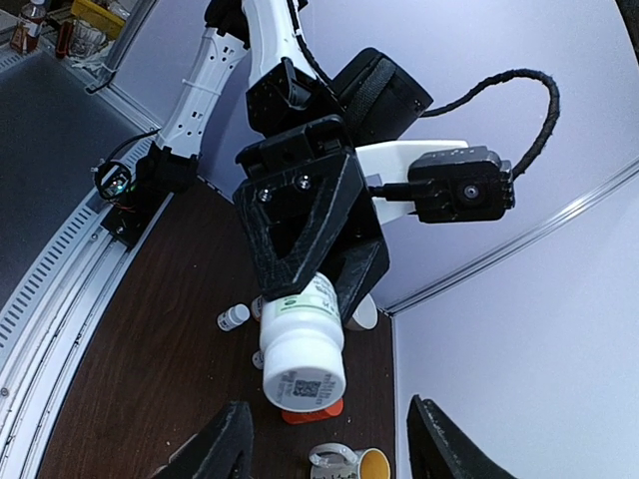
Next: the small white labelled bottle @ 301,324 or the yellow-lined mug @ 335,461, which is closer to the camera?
Measured from the camera, the closer of the small white labelled bottle @ 301,324 and the yellow-lined mug @ 335,461 is the small white labelled bottle.
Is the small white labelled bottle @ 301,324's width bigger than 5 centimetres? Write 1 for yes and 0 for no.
0
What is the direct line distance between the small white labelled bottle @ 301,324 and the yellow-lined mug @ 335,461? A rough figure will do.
The segment joining the small white labelled bottle @ 301,324 and the yellow-lined mug @ 335,461 has a length of 53 centimetres.
